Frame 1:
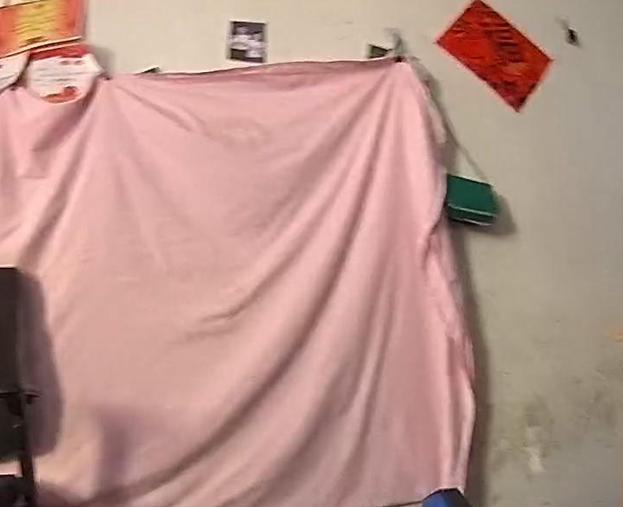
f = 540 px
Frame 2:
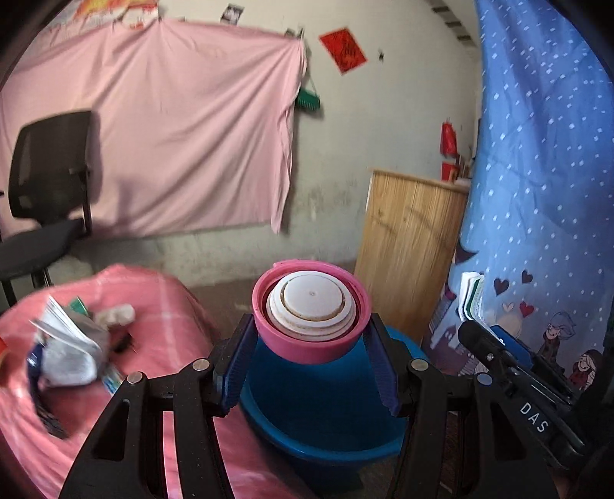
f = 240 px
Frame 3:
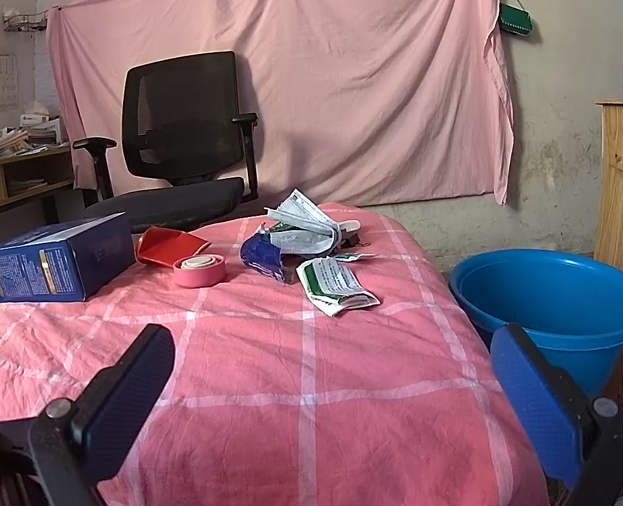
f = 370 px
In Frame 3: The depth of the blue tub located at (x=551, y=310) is 0.47 meters.
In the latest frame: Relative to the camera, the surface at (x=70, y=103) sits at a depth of 1.26 meters.
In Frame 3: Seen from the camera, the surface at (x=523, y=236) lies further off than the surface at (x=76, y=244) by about 1.10 meters.
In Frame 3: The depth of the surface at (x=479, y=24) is 1.12 meters.
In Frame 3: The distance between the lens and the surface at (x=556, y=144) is 1.32 meters.
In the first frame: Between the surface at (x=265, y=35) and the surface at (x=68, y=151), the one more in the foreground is the surface at (x=68, y=151).
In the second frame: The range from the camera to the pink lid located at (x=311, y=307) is 0.11 meters.
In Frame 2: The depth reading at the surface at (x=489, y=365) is 0.10 meters.
